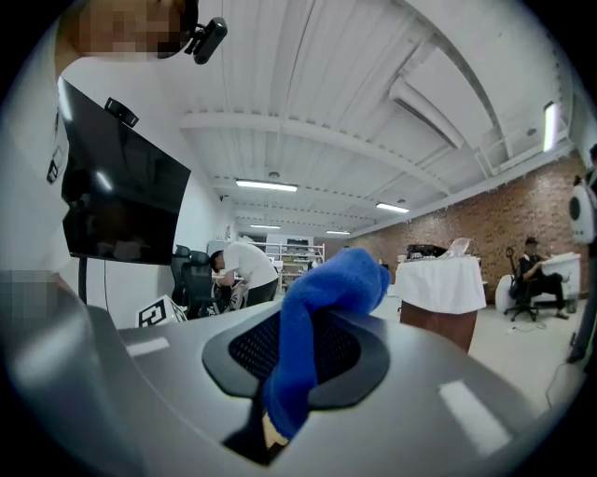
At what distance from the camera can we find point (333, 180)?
3.086 meters

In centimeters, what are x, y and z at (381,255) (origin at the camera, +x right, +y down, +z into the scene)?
(310.3, 83.7, 481.9)

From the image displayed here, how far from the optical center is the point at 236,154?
2.285 m

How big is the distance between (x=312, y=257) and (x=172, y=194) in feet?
14.063

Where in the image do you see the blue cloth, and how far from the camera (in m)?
[298,340], 0.071 m

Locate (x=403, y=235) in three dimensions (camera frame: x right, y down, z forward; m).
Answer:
(3.563, 0.058, 4.183)

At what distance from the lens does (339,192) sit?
359.1cm

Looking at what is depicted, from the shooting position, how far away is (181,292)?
146.6cm

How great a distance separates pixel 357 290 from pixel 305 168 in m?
2.976

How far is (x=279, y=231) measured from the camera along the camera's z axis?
191.14 inches

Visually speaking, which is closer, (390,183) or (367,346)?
(367,346)

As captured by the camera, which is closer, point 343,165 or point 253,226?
point 343,165

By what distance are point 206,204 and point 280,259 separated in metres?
2.701

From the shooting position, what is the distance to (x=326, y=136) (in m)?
1.755

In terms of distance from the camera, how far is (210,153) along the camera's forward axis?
85.34 inches

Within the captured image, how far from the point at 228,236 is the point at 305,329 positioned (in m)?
4.334

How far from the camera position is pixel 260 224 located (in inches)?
190.15

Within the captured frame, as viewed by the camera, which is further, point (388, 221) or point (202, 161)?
point (388, 221)
